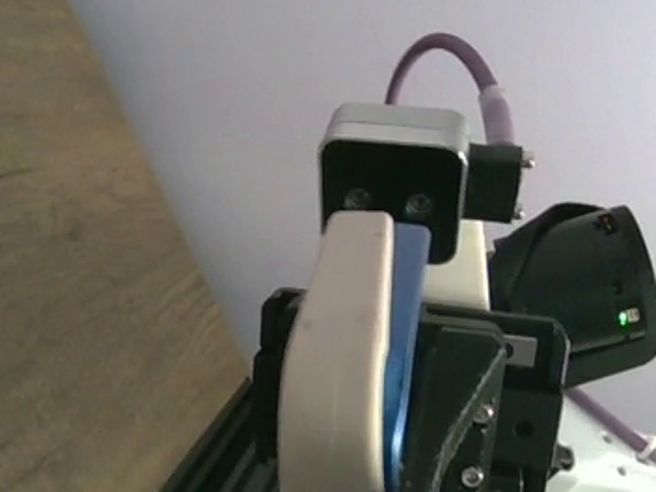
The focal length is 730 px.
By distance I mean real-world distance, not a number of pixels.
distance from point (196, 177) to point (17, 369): 33.7 centimetres
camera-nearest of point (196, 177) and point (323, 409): Point (323, 409)
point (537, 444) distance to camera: 23.9 centimetres
